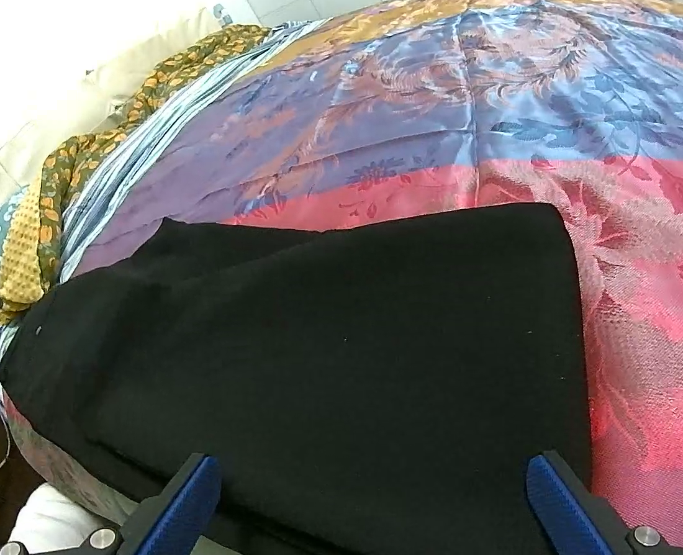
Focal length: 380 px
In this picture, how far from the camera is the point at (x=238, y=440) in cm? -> About 14.5 centimetres.
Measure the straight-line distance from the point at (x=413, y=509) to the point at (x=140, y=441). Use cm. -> About 14.9 centimetres.
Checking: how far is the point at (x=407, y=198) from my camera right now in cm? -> About 25.9 centimetres.
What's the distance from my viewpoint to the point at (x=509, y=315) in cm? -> About 13.7 centimetres.
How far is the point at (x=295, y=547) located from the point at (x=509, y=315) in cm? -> About 11.8 centimetres.
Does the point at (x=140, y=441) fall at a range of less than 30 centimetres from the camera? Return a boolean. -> True
